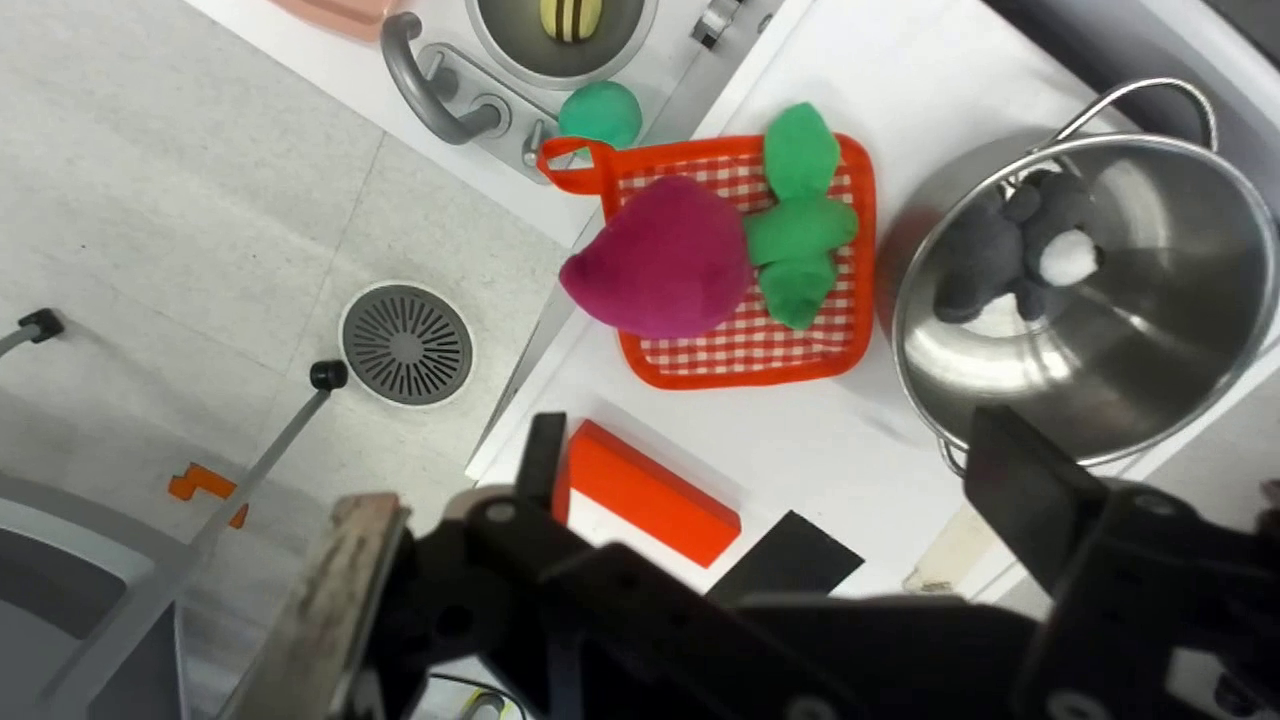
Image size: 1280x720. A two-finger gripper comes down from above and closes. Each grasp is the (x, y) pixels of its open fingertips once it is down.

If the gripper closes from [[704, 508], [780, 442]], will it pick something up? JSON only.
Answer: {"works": false, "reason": "finger_hits_object"}

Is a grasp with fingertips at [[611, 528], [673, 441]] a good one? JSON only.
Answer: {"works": true}

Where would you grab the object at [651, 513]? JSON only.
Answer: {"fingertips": [[624, 526], [682, 458]]}

